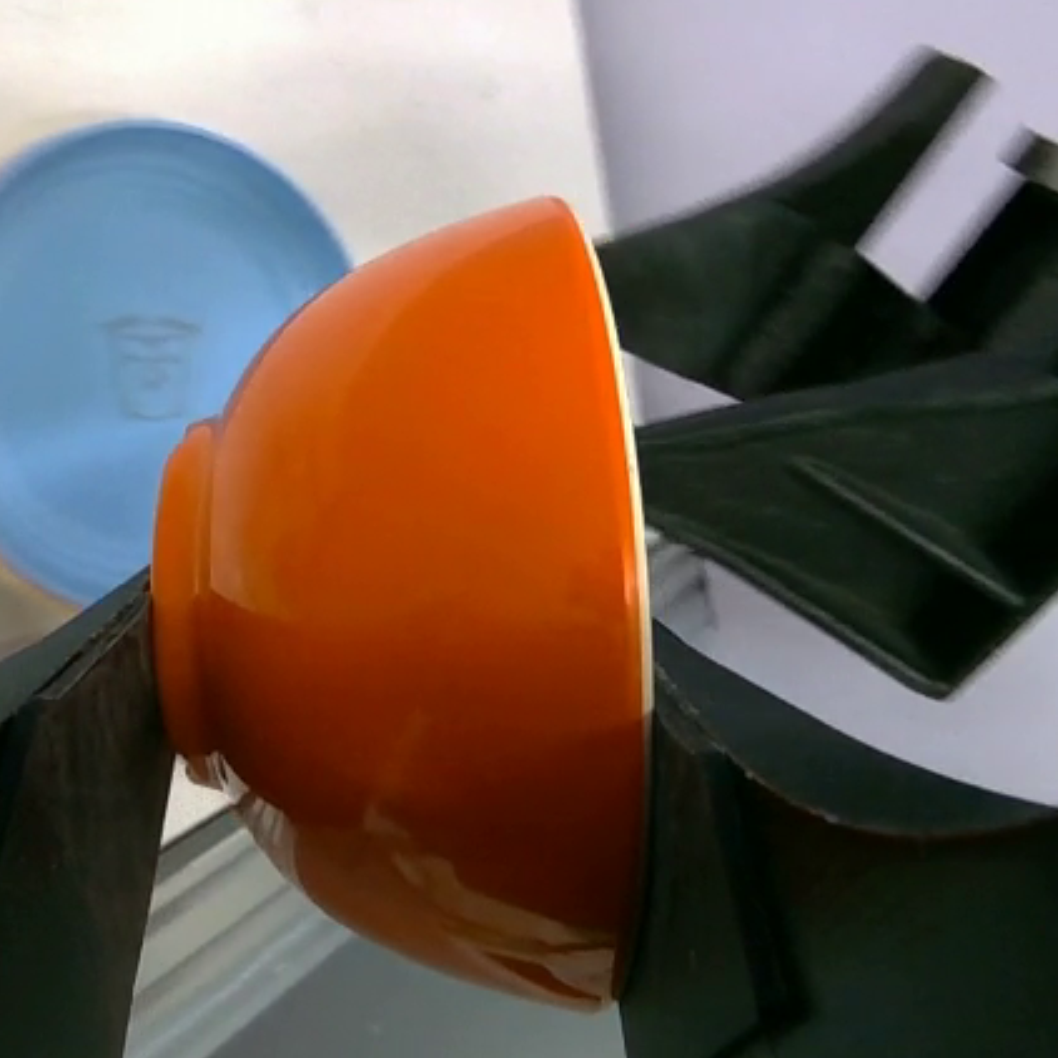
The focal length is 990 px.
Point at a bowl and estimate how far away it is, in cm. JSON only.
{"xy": [424, 587], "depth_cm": 10.2}
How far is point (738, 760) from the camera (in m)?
0.079
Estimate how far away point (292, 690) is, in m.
0.108
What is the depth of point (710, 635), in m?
0.819
